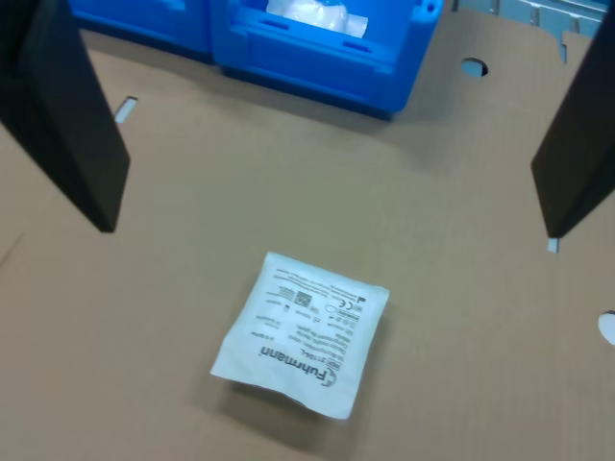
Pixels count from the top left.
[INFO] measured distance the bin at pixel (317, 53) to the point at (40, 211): 206 mm
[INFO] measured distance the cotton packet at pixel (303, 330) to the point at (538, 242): 190 mm
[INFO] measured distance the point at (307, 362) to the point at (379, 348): 58 mm
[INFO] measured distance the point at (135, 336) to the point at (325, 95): 226 mm
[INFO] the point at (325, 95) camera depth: 445 mm
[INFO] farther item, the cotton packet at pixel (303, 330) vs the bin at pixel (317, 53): the bin
